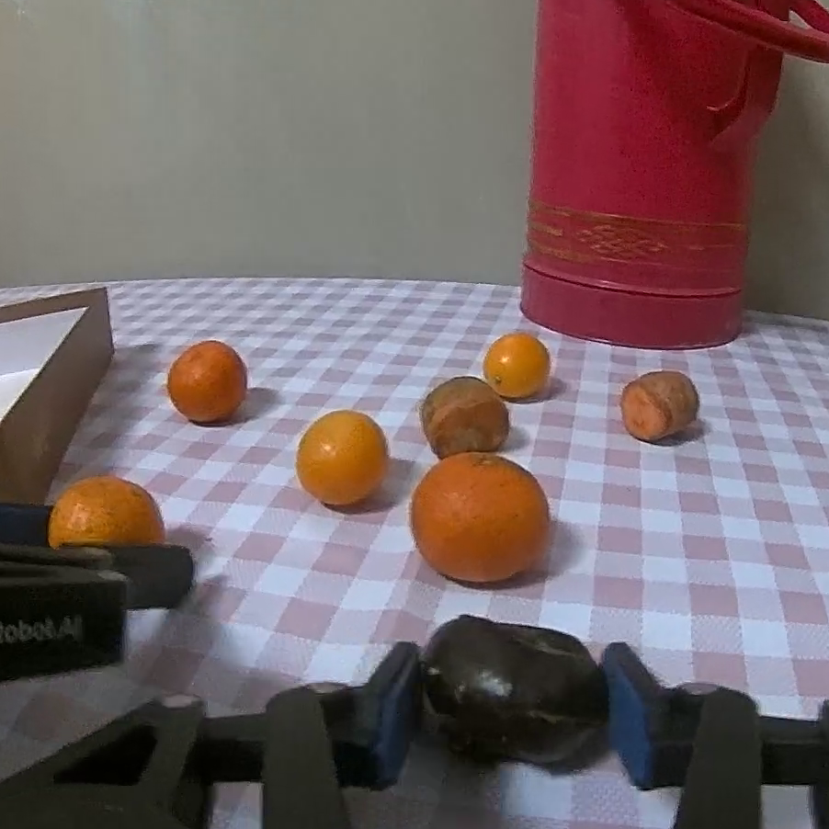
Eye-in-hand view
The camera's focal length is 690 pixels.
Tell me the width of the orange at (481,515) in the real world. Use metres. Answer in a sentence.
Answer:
From the image, the width of the orange at (481,515) is estimated at 0.041m.
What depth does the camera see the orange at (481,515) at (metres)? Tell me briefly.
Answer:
The camera depth at the orange at (481,515) is 0.193m.
